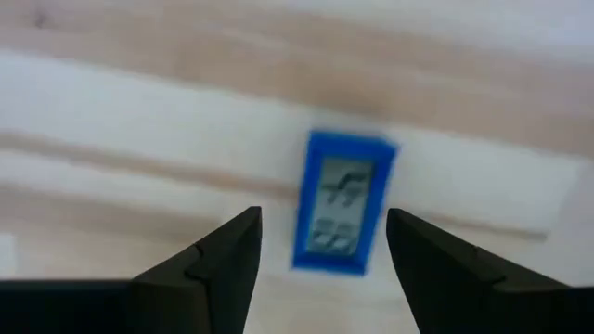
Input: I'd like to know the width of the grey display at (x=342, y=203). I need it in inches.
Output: ~0.8 inches
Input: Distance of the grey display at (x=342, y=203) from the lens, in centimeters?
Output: ~12.7 centimeters
